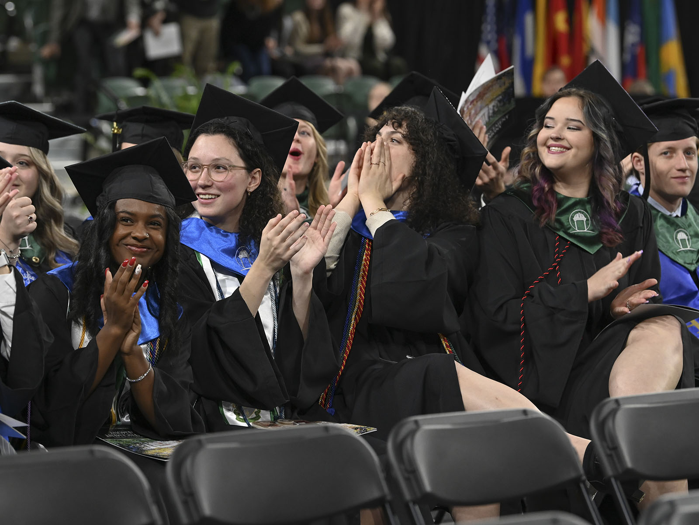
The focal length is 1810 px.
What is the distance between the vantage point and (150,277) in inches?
250

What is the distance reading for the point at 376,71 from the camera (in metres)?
22.6

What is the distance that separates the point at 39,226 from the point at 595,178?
2429mm

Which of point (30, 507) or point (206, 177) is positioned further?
point (206, 177)

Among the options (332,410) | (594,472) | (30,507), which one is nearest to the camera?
(30,507)

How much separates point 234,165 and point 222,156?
0.06 meters

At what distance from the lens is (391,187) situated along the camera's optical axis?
749 centimetres

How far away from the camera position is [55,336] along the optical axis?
5.89m

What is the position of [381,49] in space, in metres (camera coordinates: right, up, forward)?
(0.40, 2.67, 22.67)

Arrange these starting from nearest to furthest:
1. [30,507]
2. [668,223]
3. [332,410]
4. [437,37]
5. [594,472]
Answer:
[30,507], [594,472], [332,410], [668,223], [437,37]

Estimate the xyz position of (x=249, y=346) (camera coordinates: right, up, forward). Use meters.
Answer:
(-0.35, -0.29, 6.31)

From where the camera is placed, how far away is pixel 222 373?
6419mm

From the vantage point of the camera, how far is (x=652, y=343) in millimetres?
6808

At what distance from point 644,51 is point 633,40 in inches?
9.7

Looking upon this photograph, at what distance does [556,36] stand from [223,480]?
20.4 metres

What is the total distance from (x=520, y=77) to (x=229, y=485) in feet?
68.8

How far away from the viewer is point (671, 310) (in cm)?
701

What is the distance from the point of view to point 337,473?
428 centimetres

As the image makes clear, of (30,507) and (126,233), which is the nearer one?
(30,507)

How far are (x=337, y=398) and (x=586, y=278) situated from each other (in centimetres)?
120

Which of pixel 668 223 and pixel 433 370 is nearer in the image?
pixel 433 370

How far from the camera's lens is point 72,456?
3.96 metres

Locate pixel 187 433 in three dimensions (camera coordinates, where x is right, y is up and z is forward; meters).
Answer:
(-0.55, -0.58, 6.12)
